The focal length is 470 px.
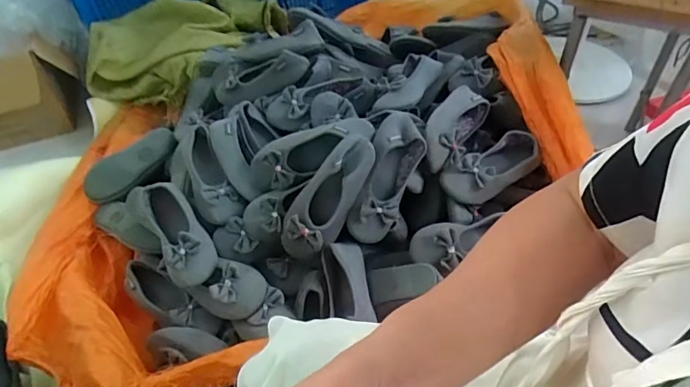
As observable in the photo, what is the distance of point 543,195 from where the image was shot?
37.6cm

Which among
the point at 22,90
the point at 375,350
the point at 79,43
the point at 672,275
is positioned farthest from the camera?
the point at 79,43

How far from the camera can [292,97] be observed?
1059 mm

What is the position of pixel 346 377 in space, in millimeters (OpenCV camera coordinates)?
(1, 111, 284)

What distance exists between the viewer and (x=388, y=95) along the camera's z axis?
1.005m

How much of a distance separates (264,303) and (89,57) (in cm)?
124.8

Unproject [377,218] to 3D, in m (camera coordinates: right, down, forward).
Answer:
(0.059, 0.046, 0.843)

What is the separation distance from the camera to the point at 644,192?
0.294 metres

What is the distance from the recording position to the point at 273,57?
1.155 meters

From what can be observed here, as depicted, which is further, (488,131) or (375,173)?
(488,131)

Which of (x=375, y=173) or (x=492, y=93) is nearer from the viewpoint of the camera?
(x=375, y=173)

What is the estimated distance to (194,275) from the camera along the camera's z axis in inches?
33.39

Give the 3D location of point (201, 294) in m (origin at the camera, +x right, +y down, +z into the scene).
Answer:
(-0.266, 0.188, 0.870)

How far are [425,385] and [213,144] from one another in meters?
0.813

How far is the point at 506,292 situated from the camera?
0.328 m

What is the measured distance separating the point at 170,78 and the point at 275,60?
1.454 ft

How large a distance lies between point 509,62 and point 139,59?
1.125 metres

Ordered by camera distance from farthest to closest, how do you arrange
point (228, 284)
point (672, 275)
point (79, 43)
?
point (79, 43) > point (228, 284) > point (672, 275)

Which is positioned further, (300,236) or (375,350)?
(300,236)

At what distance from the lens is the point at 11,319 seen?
89.6 cm

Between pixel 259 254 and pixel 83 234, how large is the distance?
0.478 metres

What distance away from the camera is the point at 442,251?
81.3 cm

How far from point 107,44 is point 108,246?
0.817 metres
